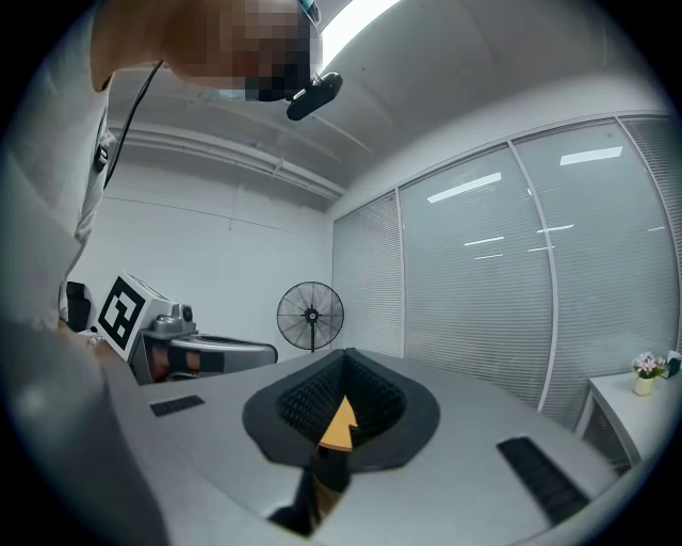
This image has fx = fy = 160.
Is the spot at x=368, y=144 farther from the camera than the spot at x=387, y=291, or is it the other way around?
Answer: spot at x=368, y=144
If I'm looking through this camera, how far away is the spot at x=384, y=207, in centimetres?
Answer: 163
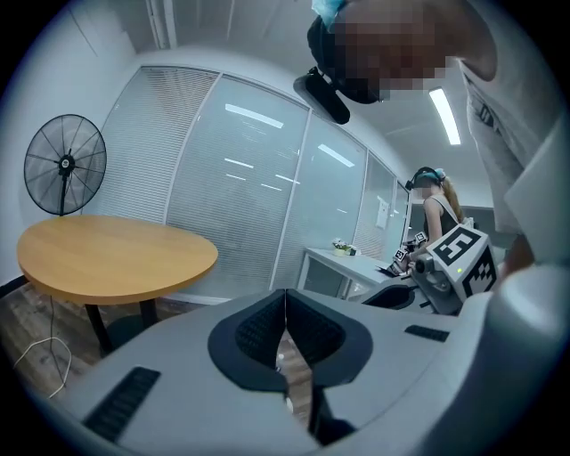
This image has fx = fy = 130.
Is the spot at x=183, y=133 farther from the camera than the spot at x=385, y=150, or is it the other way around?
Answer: spot at x=385, y=150
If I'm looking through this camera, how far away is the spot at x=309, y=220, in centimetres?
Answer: 145
